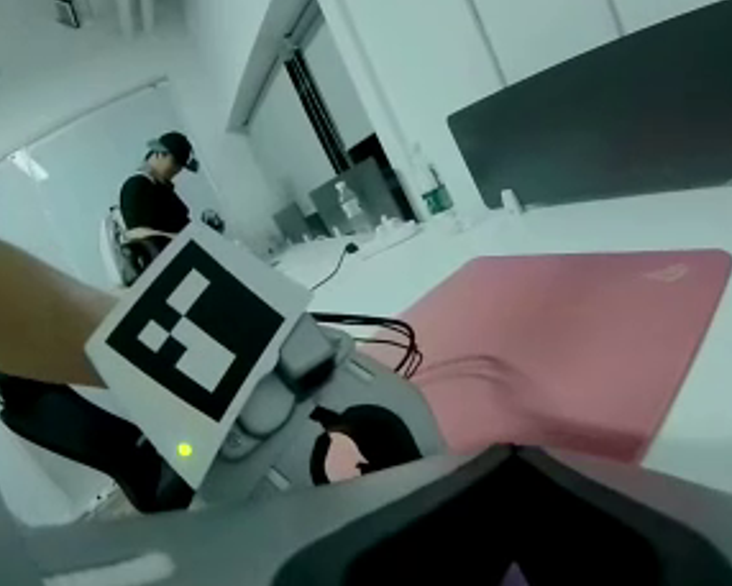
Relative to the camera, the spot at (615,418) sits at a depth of 219 millimeters.
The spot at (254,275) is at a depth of 174 millimeters.
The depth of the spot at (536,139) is 619 millimeters.
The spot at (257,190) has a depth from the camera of 3200 millimeters.
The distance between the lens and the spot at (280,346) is 173 millimeters.
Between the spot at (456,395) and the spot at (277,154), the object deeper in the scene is the spot at (277,154).
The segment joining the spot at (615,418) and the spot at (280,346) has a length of 214 millimeters.
